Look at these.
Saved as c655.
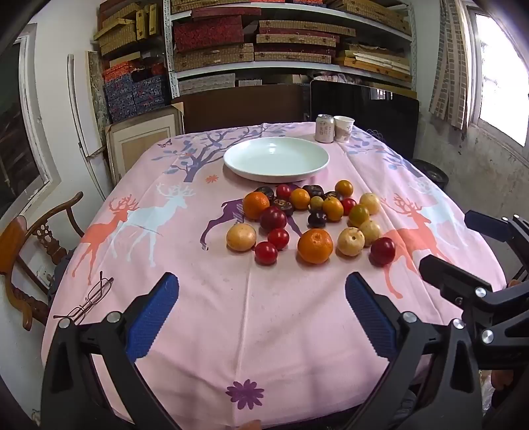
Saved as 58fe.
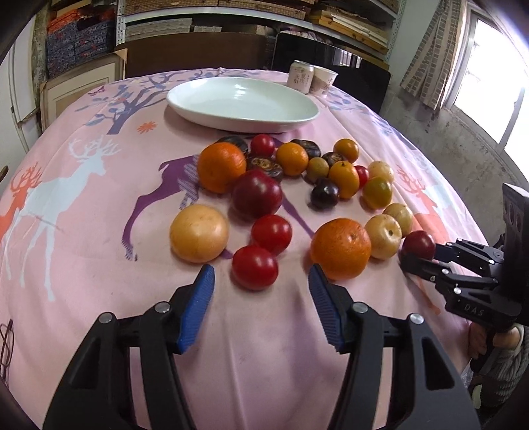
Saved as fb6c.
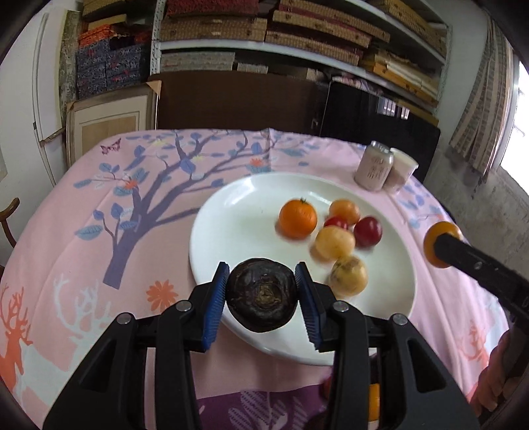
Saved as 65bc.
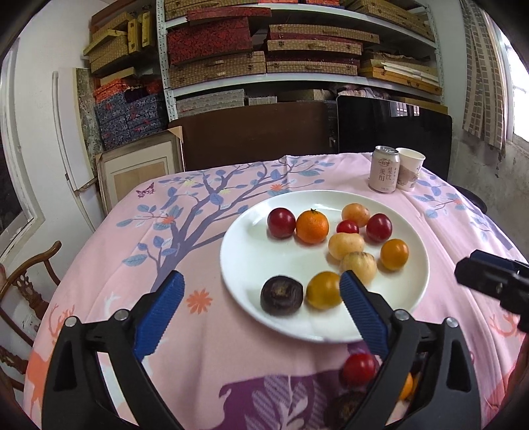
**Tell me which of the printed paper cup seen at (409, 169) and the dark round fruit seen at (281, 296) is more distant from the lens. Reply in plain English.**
In terms of distance to the camera, between the printed paper cup seen at (409, 169) and the dark round fruit seen at (281, 296) the larger belongs to the printed paper cup.

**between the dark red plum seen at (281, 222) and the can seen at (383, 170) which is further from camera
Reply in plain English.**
Checking the dark red plum seen at (281, 222) against the can seen at (383, 170), the farther from the camera turns out to be the can.

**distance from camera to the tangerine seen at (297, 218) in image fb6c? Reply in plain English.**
The tangerine seen at (297, 218) in image fb6c sits 22.0 centimeters from the camera.

